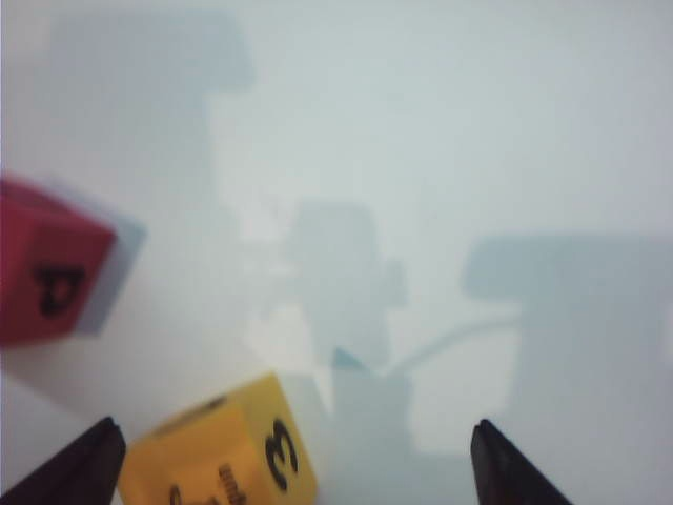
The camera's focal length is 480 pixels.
[INFO] Up or down in image to aim the jaws at the yellow letter block at pixel (x=232, y=451): down
[INFO] left or right from the fingertips to the yellow letter block at pixel (x=232, y=451): left
[INFO] the yellow letter block at pixel (x=232, y=451) depth along approach from the fingertips: 1.2 inches
